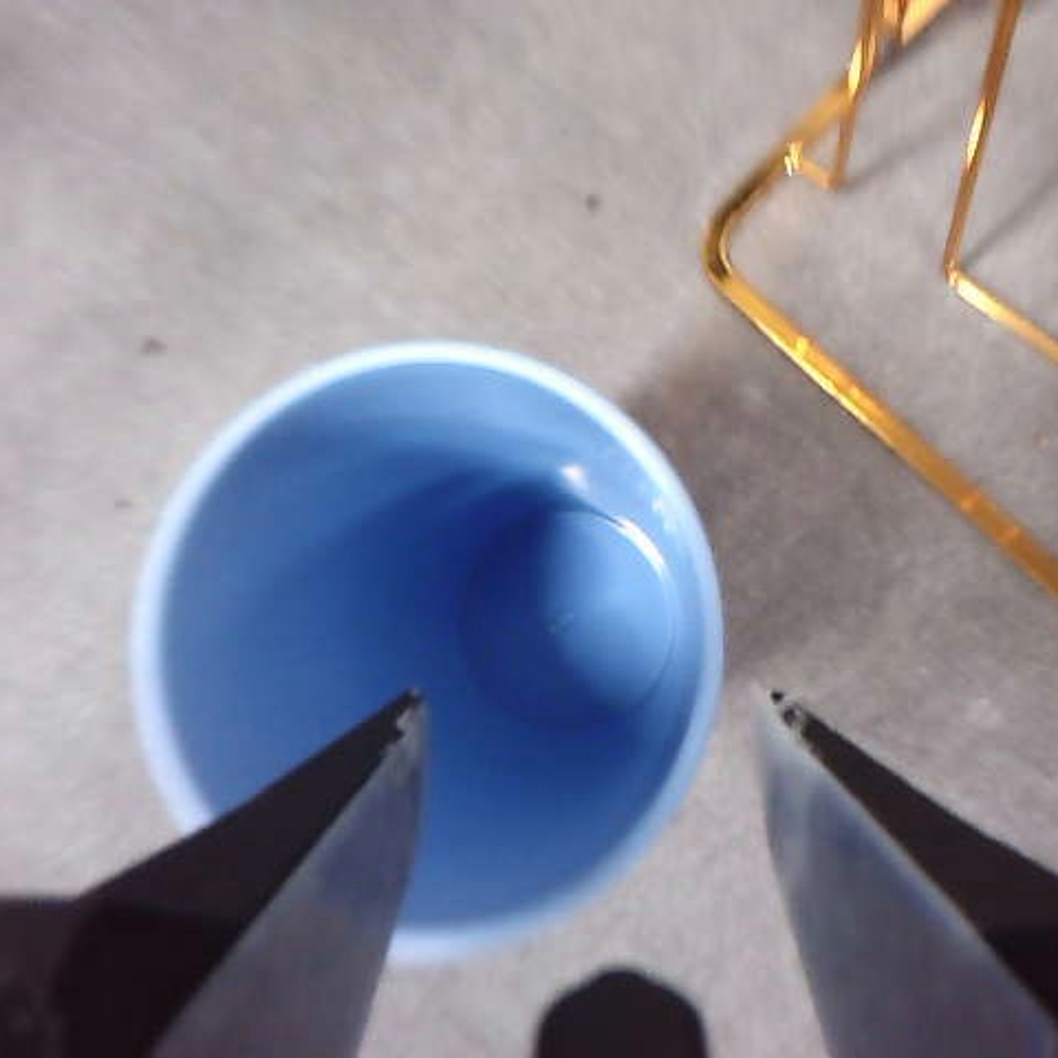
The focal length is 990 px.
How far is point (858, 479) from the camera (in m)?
0.232
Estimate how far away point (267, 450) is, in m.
0.146
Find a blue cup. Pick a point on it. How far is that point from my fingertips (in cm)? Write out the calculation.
Where the fingertips would meet: at (607, 717), depth ~ 13.4 cm
Blue cup: at (430, 516), depth ~ 20.3 cm
Forward = object depth - fingertip depth = 20.3 - 13.4 = 6.9 cm
Right of the fingertips ~ -3.6 cm
Down from the fingertips ~ -2.8 cm
Total distance = sqrt(forward**2 + right**2 + down**2) = sqrt(6.9**2 + (-3.6)**2 + (-2.8)**2) = 8.3 cm
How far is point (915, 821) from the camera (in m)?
0.084
